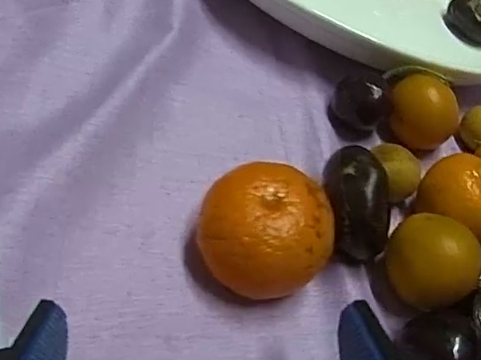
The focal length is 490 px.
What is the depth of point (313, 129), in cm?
21.7
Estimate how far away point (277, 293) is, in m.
0.15
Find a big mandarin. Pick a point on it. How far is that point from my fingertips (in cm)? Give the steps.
Where the fingertips would meet: at (199, 308), depth ≈ 13.1 cm
Big mandarin: at (265, 230), depth ≈ 14.4 cm
Forward = object depth − fingertip depth = 14.4 − 13.1 = 1.3 cm
Right of the fingertips ≈ 1.9 cm
Down from the fingertips ≈ -2.0 cm
Straight-line distance = √(forward² + right² + down²) = √(1.3² + 1.9² + (-2.0)²) = 3.0 cm
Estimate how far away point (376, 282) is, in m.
0.17
